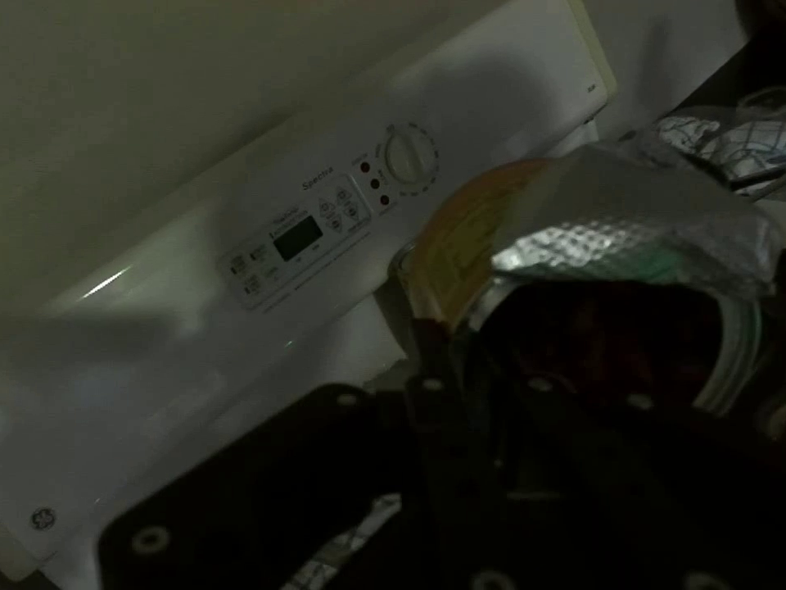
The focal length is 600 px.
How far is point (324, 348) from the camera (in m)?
0.62
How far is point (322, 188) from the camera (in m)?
0.54
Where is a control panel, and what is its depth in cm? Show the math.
Position in the image: (295, 238)
Edges: (231, 286), (363, 195)
Size in the image = √((363 − 231)² + (286 − 195)²) = 160 px
True size ≈ 14.8 cm
Distance = focal length × true size ÷ size in the image = 600 × 14.8 ÷ 160 = 55.5 cm
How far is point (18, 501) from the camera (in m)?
0.45
